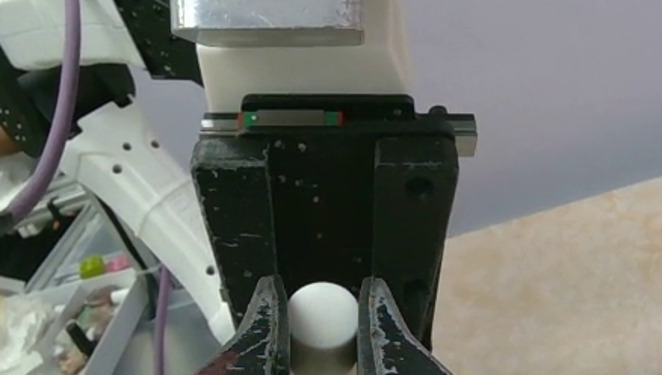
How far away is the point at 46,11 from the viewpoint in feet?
1.283

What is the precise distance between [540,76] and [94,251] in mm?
733

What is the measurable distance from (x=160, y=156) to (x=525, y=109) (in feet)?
1.397

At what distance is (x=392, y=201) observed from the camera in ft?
0.577

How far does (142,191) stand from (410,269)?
0.335 m

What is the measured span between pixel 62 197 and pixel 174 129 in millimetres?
618

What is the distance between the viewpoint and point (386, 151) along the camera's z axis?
17.4cm

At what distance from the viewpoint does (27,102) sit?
0.460 meters

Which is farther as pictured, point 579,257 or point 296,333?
point 579,257

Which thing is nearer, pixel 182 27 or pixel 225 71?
pixel 182 27

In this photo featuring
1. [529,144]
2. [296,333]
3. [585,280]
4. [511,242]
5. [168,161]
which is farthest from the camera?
[529,144]

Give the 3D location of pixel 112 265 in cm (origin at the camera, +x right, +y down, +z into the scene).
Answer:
(-31.9, 11.4, 96.4)

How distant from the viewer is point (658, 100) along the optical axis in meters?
0.716

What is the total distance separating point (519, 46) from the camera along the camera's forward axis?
701 millimetres

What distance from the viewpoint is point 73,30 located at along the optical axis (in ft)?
1.176

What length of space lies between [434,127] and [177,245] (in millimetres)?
335

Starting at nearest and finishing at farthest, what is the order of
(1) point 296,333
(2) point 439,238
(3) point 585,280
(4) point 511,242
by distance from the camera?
(1) point 296,333
(2) point 439,238
(3) point 585,280
(4) point 511,242

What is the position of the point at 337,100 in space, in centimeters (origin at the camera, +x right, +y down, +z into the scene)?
(0.2, -2.4, 18.6)

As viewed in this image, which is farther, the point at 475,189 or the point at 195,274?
the point at 475,189

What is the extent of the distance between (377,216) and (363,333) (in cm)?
7.3

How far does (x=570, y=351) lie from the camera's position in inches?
21.09

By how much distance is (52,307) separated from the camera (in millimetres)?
854

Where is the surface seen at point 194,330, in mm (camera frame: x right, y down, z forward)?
(-157, 165, 755)
